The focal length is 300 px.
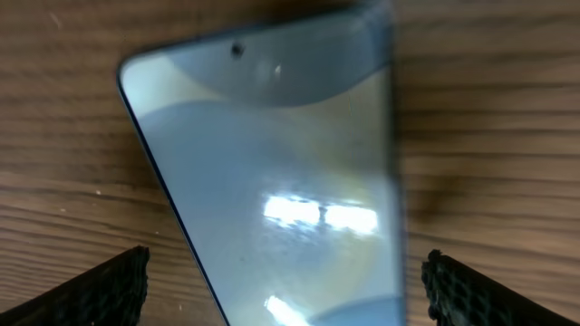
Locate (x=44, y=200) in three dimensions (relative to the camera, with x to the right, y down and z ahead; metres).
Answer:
(-0.098, 0.015, 0.116)

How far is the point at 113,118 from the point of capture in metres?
0.099

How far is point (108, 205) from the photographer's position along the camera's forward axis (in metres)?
0.115

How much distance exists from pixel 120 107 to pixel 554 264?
0.170 meters

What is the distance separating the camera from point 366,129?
0.095 metres

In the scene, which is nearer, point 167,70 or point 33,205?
point 167,70

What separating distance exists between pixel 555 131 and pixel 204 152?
0.114 m

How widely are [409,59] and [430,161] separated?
3.5 cm

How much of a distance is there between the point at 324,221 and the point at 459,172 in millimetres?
49

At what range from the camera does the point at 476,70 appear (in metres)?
0.085

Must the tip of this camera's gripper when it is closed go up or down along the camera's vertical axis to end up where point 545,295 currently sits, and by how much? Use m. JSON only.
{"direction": "down", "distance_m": 0.021}

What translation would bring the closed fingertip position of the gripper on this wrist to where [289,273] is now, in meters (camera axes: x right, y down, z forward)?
(0.000, 0.012, 0.028)

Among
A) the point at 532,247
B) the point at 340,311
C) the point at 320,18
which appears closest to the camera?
the point at 320,18

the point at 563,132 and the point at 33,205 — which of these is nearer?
the point at 563,132

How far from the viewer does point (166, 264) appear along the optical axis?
0.416 feet

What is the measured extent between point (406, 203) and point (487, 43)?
0.055 metres

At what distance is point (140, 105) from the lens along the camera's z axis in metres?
0.096

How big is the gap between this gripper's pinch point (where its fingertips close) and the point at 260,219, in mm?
23

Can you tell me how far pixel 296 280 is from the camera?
124 mm

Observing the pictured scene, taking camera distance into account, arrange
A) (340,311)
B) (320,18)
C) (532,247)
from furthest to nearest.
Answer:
(340,311) > (532,247) > (320,18)

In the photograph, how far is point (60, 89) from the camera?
9.6 centimetres

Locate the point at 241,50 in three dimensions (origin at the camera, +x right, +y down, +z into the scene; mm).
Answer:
(-15, -33, 86)

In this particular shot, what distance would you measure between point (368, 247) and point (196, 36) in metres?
0.096

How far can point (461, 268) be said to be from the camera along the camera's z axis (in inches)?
3.25

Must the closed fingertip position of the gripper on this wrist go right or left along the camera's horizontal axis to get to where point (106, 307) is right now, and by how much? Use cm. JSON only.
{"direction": "left", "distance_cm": 4.7}

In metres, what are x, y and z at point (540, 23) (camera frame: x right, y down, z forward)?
(0.068, -0.038, 0.079)

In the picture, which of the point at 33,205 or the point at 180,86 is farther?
the point at 33,205
